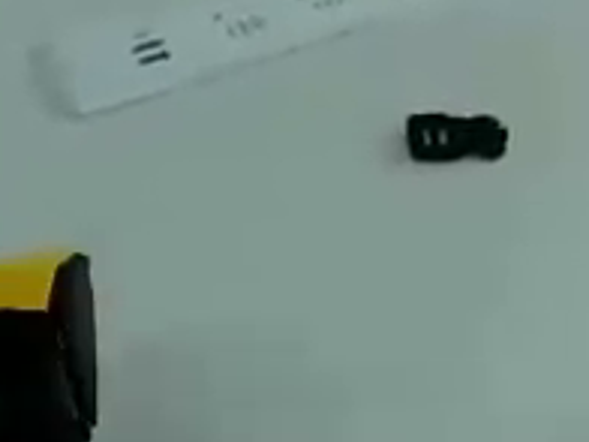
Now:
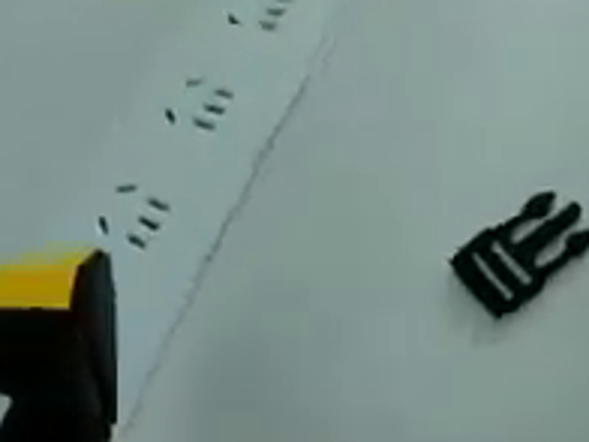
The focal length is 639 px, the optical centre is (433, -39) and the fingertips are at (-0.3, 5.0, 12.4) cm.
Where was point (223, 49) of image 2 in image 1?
[278, 3]
